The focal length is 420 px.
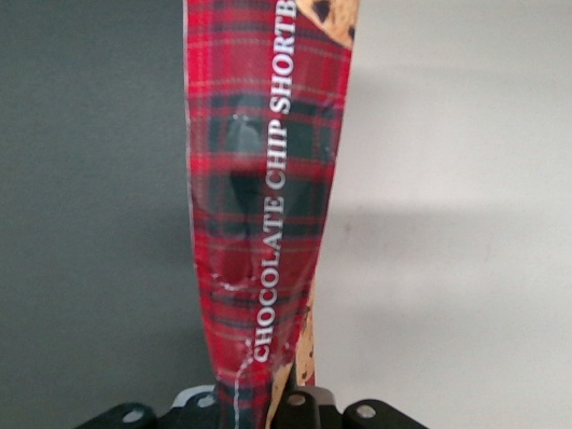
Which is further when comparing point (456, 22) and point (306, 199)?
point (456, 22)

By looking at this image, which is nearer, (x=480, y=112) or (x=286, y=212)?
(x=286, y=212)

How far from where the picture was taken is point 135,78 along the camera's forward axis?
0.750 ft

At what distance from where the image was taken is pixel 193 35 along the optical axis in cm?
8.3

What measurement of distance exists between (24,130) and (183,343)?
0.489 feet

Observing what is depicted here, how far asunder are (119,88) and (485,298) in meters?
0.237

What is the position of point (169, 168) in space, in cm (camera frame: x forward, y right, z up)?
(23.3, -6.5, 2.5)

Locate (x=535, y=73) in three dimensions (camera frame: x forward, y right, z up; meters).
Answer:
(0.225, 0.134, 0.075)

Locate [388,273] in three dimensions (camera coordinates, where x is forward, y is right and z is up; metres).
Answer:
(0.238, 0.059, -0.034)

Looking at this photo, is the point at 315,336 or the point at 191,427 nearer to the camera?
the point at 191,427

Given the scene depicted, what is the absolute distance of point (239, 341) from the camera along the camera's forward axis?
3.57 inches

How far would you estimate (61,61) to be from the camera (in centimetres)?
22.8

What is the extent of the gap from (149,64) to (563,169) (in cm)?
23.4

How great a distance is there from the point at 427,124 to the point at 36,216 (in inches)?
8.85

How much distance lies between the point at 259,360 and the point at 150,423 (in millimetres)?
39

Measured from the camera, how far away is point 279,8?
3.02 inches

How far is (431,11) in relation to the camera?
8.74 inches

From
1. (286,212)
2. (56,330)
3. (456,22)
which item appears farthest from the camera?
(56,330)

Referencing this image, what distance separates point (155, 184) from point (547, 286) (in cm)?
23.1

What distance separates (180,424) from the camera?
0.104m

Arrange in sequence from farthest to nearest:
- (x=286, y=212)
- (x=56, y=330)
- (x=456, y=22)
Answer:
1. (x=56, y=330)
2. (x=456, y=22)
3. (x=286, y=212)

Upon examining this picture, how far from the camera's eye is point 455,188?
0.761 ft

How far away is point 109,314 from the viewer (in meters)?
0.243
